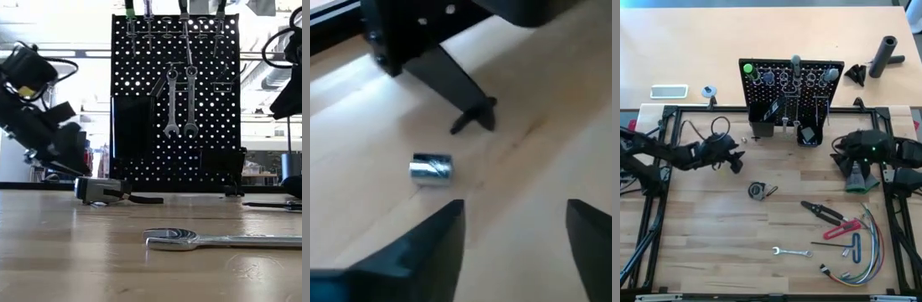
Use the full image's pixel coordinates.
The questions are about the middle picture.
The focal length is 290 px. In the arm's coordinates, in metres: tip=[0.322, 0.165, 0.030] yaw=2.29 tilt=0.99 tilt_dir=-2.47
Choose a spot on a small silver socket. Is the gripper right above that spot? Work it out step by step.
Small silver socket: at (429, 168)
Spot straight below the gripper: (509, 249)
Gap right in the image ≈ -0.042 m
Gap up in the image ≈ 0.035 m
Image right, in the arm's axes = (cos(yaw), sin(yaw)) = (cos(2.29), sin(2.29)) = (-0.659, 0.752)
Image up, in the arm's axes = (-sin(yaw), cos(yaw)) = (-0.752, -0.659)
Move = gap right × image right + gap up × image up = -0.042 × (-0.659, 0.752) + 0.035 × (-0.752, -0.659) = (0.001, -0.055) m
Target = tip + move = (0.322, 0.165) + (0.001, -0.055) = (0.323, 0.110) m
Distance to move = √(0.001² + (-0.055)²) = 0.055 m
Lined up (within 0.02 m)? 0.055 ≥ 0.02, so no
